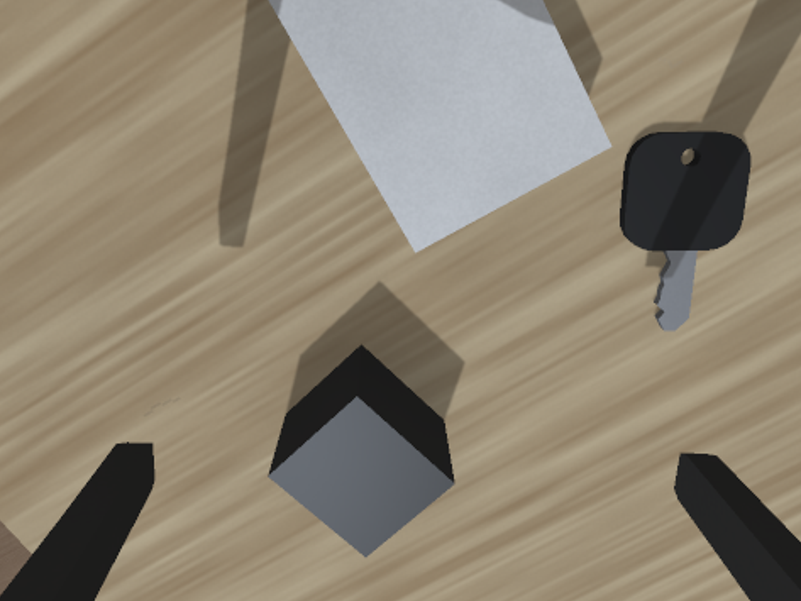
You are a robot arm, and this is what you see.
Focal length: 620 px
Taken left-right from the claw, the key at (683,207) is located 5.9 centimeters right.
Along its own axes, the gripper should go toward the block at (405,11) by 0.2 centimeters left and 7.5 centimeters up.
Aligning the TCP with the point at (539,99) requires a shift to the right.
